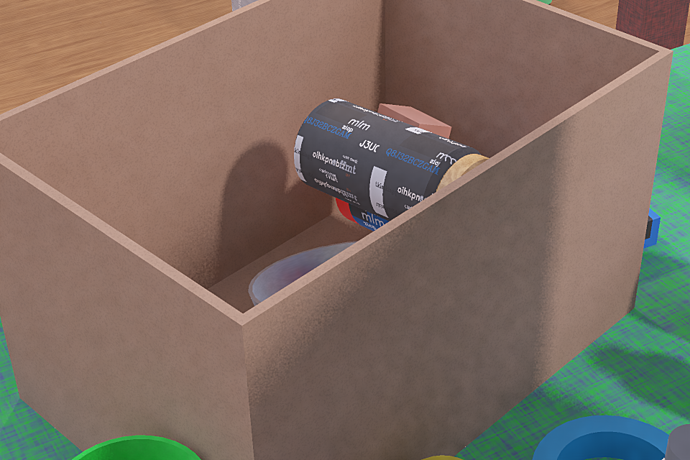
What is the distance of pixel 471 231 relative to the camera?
726mm

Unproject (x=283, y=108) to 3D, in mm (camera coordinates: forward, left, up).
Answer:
(952, 47, 93)

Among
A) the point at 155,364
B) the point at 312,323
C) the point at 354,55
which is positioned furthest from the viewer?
the point at 354,55

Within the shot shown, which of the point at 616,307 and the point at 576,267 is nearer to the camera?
the point at 576,267

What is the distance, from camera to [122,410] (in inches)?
29.85

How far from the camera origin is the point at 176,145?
0.89m

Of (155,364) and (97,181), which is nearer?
(155,364)

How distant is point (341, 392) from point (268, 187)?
314 millimetres

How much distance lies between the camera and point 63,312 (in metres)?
0.76

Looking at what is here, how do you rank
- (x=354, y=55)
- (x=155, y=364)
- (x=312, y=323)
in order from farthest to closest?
(x=354, y=55) → (x=155, y=364) → (x=312, y=323)

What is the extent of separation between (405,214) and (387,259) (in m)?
0.03

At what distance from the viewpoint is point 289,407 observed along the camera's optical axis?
663 mm

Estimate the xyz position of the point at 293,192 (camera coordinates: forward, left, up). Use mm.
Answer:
(1003, 41, 30)

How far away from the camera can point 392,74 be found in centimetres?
102.1

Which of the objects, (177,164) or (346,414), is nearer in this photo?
(346,414)

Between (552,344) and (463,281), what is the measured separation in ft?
0.51

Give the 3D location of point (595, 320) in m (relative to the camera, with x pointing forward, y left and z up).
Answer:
(0.907, -0.183, -0.066)

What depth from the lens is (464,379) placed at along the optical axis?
796mm

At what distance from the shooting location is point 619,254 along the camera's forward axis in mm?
889

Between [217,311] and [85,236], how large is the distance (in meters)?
0.11

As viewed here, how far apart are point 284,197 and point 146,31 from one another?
181.8 centimetres

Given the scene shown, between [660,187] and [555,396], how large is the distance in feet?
0.94

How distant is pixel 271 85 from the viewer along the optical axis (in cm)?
93.1
